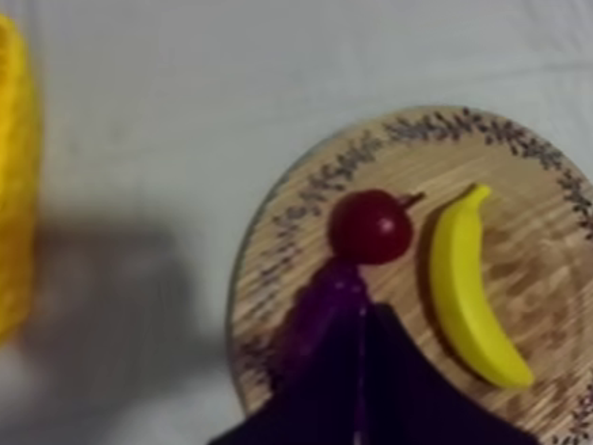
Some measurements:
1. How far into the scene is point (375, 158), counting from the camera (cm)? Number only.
38
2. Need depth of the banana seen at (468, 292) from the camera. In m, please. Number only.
0.34
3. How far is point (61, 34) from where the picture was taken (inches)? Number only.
15
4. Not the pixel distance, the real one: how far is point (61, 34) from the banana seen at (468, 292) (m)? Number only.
0.38
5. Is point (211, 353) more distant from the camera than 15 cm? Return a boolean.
true
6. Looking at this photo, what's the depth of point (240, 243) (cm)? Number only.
37
